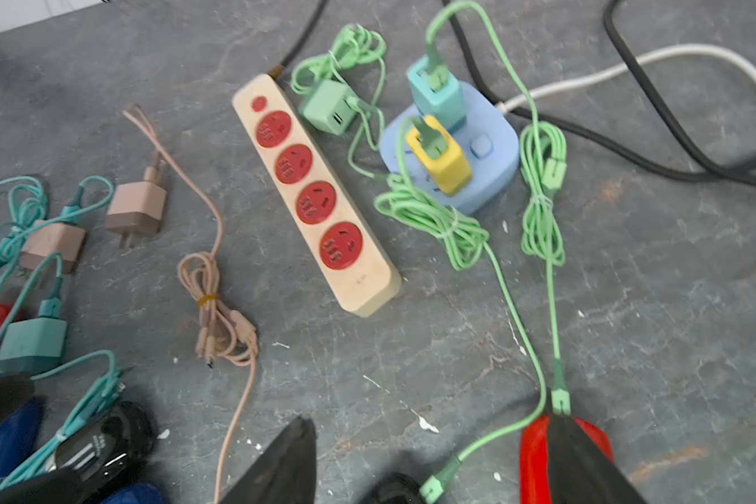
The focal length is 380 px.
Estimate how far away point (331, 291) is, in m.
0.321
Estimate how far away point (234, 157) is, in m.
0.392
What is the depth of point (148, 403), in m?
0.323
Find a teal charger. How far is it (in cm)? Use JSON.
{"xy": [431, 95], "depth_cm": 27.2}
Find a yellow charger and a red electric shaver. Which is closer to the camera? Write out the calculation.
Yellow charger: pixel (441, 156), depth: about 25.2 cm
Red electric shaver: pixel (535, 475), depth: about 22.4 cm
Comparison: 22.4 < 25.2
Answer: red electric shaver
